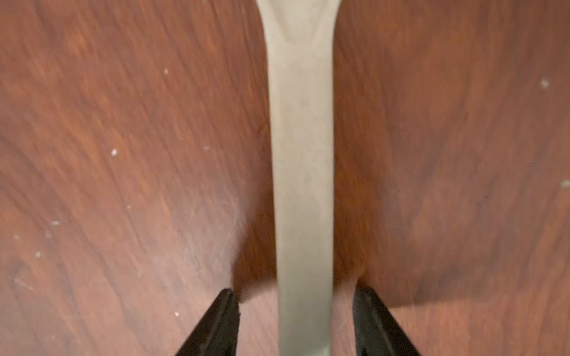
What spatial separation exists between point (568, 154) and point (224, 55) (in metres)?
0.099

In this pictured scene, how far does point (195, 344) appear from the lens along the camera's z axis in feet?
0.241

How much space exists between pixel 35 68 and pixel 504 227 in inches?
5.75

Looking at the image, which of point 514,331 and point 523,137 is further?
point 514,331

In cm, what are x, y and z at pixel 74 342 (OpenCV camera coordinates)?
(-8.7, 6.3, 12.2)

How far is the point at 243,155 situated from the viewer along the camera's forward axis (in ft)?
0.263

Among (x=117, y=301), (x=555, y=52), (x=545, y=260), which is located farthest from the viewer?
(x=117, y=301)

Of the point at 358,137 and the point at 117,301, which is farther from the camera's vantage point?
the point at 117,301

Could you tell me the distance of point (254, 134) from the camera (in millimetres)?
77

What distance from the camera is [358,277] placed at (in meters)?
0.092

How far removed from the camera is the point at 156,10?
69 millimetres

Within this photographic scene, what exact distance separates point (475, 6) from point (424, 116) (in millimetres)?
27

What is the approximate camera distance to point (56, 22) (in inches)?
2.86

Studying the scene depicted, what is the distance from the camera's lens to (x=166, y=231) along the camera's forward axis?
0.094 m

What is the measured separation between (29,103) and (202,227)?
0.203 ft

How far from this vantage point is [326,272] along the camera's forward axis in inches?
3.18

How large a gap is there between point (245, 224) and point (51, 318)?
0.307 ft

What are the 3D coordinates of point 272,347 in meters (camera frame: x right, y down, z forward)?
(-0.004, 0.060, 0.110)

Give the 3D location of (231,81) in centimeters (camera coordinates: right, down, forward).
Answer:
(-1.5, -2.5, 7.3)

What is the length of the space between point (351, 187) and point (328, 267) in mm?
23

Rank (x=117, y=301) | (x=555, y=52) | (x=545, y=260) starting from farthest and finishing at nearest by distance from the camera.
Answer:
(x=117, y=301) → (x=545, y=260) → (x=555, y=52)

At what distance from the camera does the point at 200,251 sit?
9.5 centimetres

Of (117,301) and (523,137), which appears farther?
(117,301)
